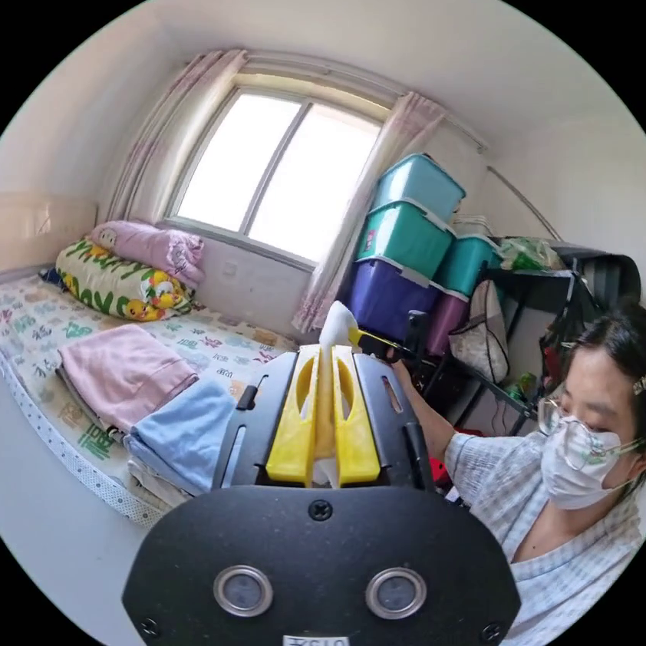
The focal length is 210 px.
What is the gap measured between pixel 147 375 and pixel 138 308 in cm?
70.3

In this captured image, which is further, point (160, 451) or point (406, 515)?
point (160, 451)

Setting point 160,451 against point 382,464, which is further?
point 160,451

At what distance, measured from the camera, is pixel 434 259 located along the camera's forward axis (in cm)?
112.7

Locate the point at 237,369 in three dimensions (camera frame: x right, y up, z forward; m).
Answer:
(-0.464, -0.244, 1.094)

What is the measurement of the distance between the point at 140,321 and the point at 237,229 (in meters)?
1.190

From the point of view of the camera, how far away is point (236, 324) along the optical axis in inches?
65.62

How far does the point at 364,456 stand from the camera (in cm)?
6.2

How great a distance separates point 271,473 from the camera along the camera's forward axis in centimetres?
5.7

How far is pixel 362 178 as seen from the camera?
1418 millimetres

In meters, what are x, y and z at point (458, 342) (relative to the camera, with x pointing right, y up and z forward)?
(0.703, -0.090, 0.984)

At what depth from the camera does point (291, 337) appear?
70.68 inches

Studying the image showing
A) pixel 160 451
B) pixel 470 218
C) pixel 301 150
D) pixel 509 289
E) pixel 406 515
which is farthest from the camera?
pixel 301 150

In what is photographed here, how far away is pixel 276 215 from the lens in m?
1.799

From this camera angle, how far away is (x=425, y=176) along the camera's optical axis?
1.013 m

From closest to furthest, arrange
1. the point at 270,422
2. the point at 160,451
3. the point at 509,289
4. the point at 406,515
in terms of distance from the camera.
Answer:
1. the point at 406,515
2. the point at 270,422
3. the point at 160,451
4. the point at 509,289

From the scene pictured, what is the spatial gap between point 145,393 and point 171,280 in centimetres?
102.3

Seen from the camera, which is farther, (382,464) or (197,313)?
(197,313)

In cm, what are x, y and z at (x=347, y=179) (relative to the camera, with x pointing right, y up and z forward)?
(21.8, 131.2, 172.3)

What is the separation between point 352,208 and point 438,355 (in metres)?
1.166

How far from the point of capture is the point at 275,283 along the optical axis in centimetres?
174.2

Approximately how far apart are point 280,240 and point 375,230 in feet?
3.037

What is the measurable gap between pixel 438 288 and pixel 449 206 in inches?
21.56
